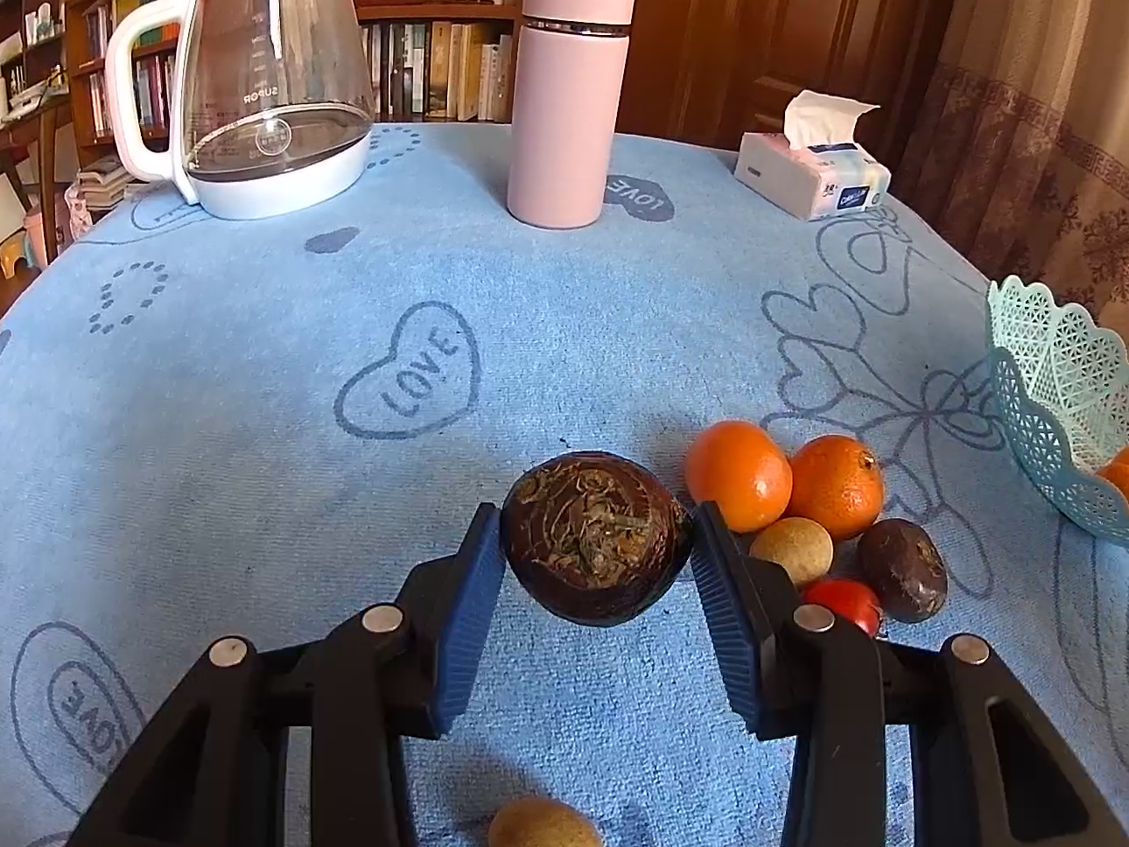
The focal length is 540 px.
**Question:** Do you know how wide the dark wrinkled fruit at (595, 536) is? Report lengths in centimetres. Round it. Write numbers in words.
**Answer:** four centimetres

**Question:** What is the true 3D distance from the pink flask at (571, 55) to the tissue box at (814, 181)? Report lengths in centimetres. Round it. Write numbers in words.
**Answer:** twenty-three centimetres

**Question:** What's the 3D distance the small red tomato at (853, 600) to the dark wrinkled fruit at (595, 536)? Report lengths in centimetres. Round it. Write numbers in words.
**Answer:** nine centimetres

